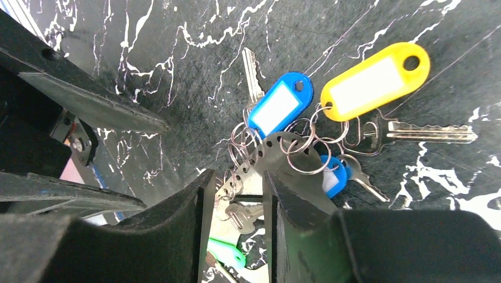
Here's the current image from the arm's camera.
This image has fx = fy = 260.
Gripper's trailing side when heading for the yellow-tagged key at column 378, row 81, camera view: right or left? Return JSON.
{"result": "left"}
If y grows downward from the top of the photo, does the yellow-tagged key at column 378, row 81 have a smaller y than the silver key at column 359, row 177? Return JSON.
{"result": "yes"}
If the small blue-headed key at column 288, row 98 were pushed directly away from the yellow-tagged key at column 378, row 81, would it move to the left or right in the image? Return JSON.
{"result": "left"}
